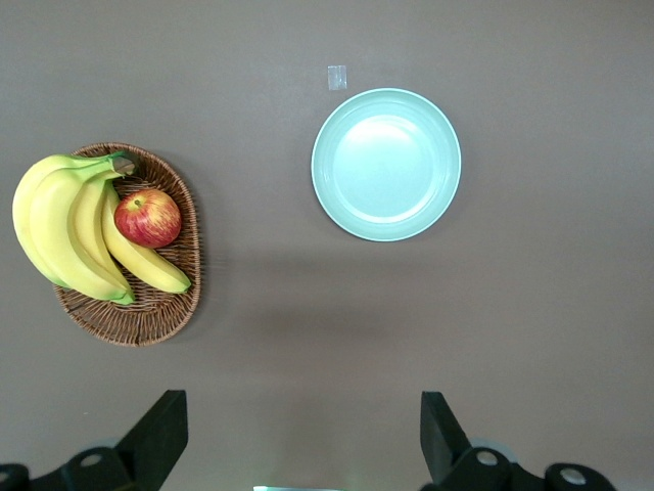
Question: Verify: width of the pale mint plate > 48 centimetres?
Options: Yes | No
Answer: No

Question: Can you estimate how far the wicker basket located at column 157, row 316 is from the pale mint plate located at column 386, row 152?
Options: 134.8 centimetres | 73.2 centimetres | 39.7 centimetres
Answer: 39.7 centimetres

Question: how far away is the red apple from the camera in this shot
Options: 48.6 centimetres | 194.5 centimetres | 122.5 centimetres | 77.1 centimetres
Answer: 48.6 centimetres

Question: What's the depth of the pale mint plate in this frame?
Options: 31.7 centimetres | 53.5 centimetres
Answer: 53.5 centimetres

